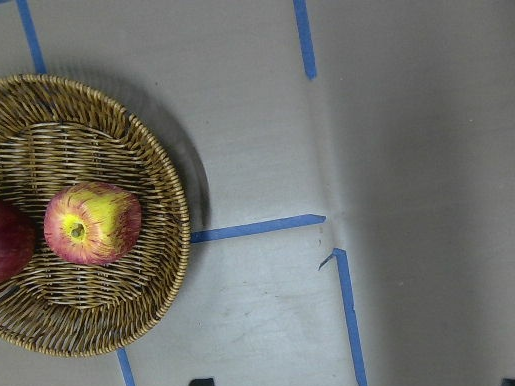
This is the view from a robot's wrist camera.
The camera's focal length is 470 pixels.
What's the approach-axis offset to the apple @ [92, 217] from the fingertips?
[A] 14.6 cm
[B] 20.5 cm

[B]

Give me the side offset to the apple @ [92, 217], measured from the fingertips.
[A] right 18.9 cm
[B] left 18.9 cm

[B]

